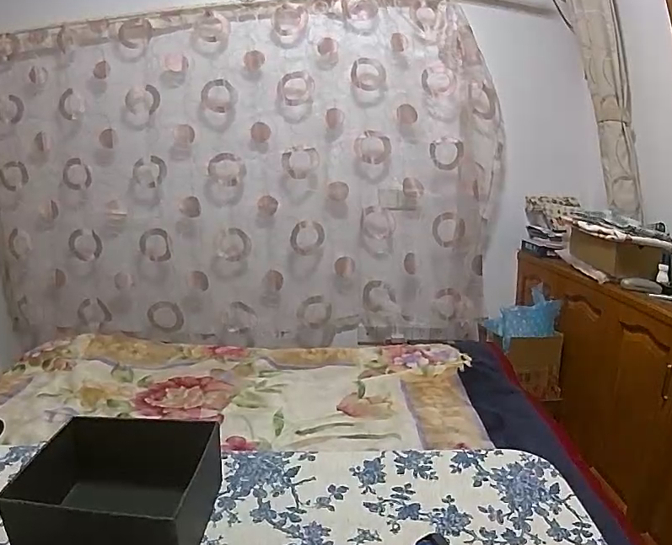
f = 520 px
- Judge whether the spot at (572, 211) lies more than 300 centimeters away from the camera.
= No
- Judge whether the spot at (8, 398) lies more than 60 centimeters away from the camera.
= Yes
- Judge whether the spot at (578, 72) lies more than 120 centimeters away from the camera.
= Yes
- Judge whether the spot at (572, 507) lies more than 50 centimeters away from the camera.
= No
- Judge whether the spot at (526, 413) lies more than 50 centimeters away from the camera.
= Yes
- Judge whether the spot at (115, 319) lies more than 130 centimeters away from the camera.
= Yes
